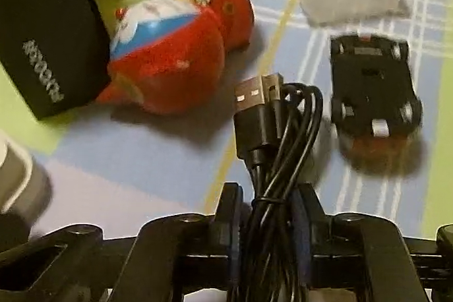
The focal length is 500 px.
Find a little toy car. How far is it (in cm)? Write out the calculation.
Pixel: (372, 93)
Edges: (332, 96), (415, 95)
Size in the image = sqrt((415 - 332)^2 + (96 - 95)^2) = 83 px
Real size ≈ 3.1 cm
Distance from the camera = focal length * real size / size in the image = 500 * 3.1 / 83 = 18.7 cm
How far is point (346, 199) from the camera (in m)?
0.176
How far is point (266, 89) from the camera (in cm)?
16.6
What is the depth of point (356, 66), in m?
0.190
